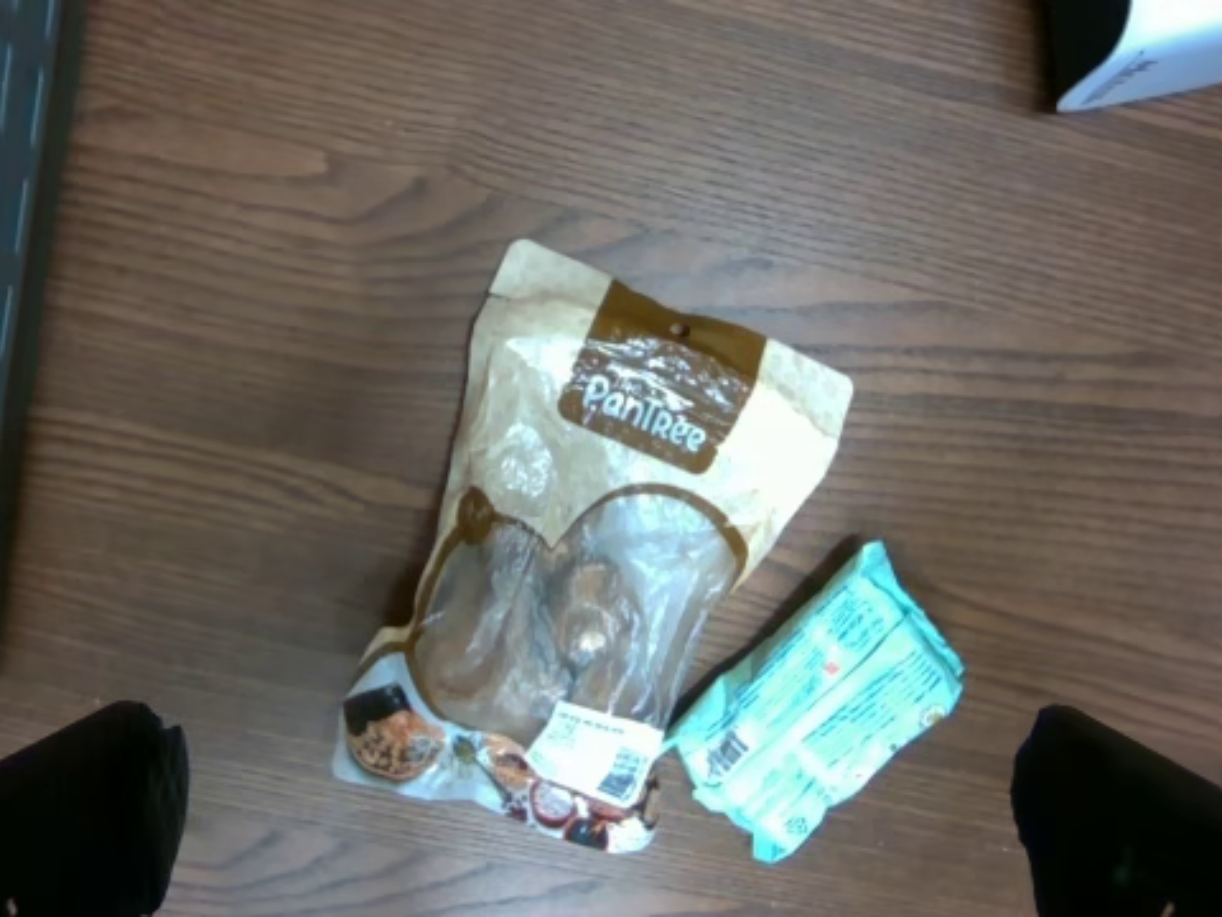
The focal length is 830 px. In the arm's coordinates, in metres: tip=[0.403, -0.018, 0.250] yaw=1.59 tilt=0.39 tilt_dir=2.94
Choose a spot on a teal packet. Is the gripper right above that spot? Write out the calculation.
Teal packet: pixel (836, 691)
Where the gripper would land: (515, 500)
Gap right in the picture ≈ 0.133 m
Gap up in the picture ≈ -0.081 m
Picture right, in the arm's axes = (cos(yaw), sin(yaw)) = (cos(1.59), sin(1.59)) = (-0.019, 1.000)
Picture up, in the arm's axes = (-sin(yaw), cos(yaw)) = (-1.000, -0.019)
Move = gap right * picture right + gap up * picture up = 0.133 * (-0.019, 1.000) + (-0.081) * (-1.000, -0.019) = (0.078, 0.135) m
New position = tip + move = (0.403, -0.018) + (0.078, 0.135) = (0.481, 0.117) m
Length of the move = sqrt(0.078^2 + 0.135^2) = 0.156 m
Lined up (within 0.02 m)? 0.156 >= 0.02, so no
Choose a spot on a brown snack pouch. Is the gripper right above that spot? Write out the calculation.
Brown snack pouch: pixel (650, 421)
Where the gripper would land: (515, 500)
Gap right in the picture ≈ 0.055 m
Gap up in the picture ≈ 0.031 m
Picture right, in the arm's axes = (cos(yaw), sin(yaw)) = (cos(1.59), sin(1.59)) = (-0.019, 1.000)
Picture up, in the arm's axes = (-sin(yaw), cos(yaw)) = (-1.000, -0.019)
Move = gap right * picture right + gap up * picture up = 0.055 * (-0.019, 1.000) + 0.031 * (-1.000, -0.019) = (-0.032, 0.054) m
New position = tip + move = (0.403, -0.018) + (-0.032, 0.054) = (0.371, 0.036) m
Length of the move = sqrt((-0.032)^2 + 0.054^2) = 0.063 m
Lined up (within 0.02 m)? 0.063 >= 0.02, so no
